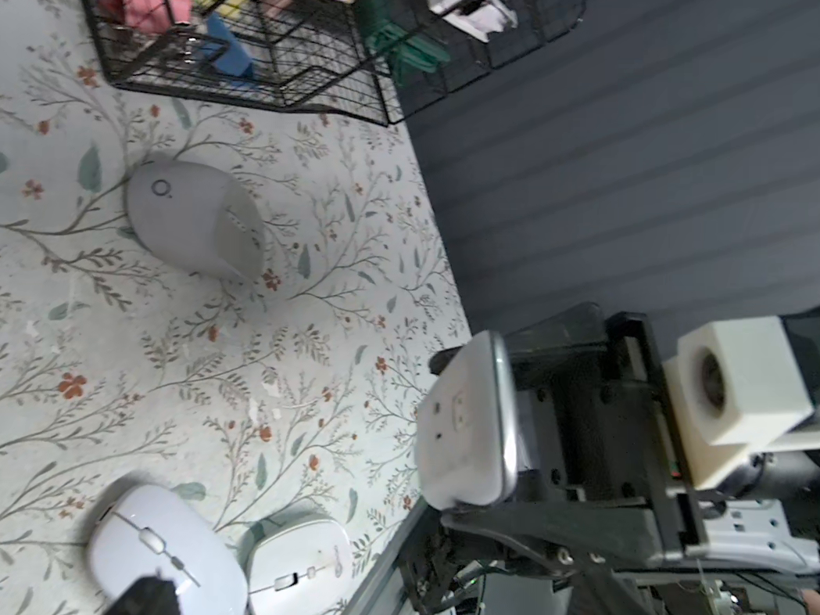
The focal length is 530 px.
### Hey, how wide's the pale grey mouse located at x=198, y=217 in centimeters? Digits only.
6.6

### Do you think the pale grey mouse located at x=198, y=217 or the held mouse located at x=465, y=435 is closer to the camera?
held mouse

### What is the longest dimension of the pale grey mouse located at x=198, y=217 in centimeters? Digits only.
9.5

